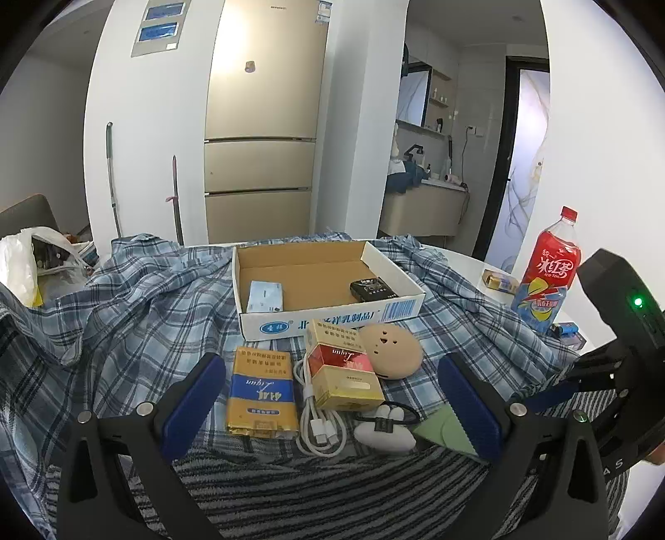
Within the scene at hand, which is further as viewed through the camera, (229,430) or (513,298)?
(513,298)

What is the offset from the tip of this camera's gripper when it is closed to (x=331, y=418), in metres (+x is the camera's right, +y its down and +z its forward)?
(-0.001, 0.078, 0.056)

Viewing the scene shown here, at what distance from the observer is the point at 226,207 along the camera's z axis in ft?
3.531

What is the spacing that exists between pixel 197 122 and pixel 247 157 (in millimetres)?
612

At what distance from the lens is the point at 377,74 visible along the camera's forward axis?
105.7cm

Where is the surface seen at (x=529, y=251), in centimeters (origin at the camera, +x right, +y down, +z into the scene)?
(52.2, -7.6, 52.8)

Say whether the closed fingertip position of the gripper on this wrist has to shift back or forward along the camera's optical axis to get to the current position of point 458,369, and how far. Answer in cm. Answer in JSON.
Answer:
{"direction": "back", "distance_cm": 4.3}

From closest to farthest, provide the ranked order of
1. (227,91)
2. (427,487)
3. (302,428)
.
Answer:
(427,487) < (302,428) < (227,91)

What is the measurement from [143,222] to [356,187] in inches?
54.40

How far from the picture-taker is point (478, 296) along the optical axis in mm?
343

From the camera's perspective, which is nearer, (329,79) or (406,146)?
(329,79)

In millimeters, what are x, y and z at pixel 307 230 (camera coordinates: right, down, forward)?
(-131, -259, 1304)

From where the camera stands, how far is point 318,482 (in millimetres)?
126

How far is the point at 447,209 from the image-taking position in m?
1.708

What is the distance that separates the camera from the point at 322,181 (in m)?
1.673

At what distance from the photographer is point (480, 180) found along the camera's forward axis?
5.761 feet

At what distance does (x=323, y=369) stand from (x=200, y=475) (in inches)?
4.95

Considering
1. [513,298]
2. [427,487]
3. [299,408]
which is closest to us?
[427,487]

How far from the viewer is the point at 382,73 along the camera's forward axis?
1.059m

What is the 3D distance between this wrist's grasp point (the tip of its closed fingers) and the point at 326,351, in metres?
0.088

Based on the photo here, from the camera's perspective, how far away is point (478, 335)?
32.2 centimetres

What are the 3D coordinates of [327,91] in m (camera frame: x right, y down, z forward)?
(-0.033, -1.284, 1.392)

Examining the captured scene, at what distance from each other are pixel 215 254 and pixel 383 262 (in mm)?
304

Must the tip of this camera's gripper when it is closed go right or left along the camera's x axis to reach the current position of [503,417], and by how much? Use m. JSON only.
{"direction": "right", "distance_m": 0.053}

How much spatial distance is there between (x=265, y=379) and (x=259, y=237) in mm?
1100

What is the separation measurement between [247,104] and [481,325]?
1151 millimetres

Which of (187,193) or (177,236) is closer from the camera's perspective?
(177,236)
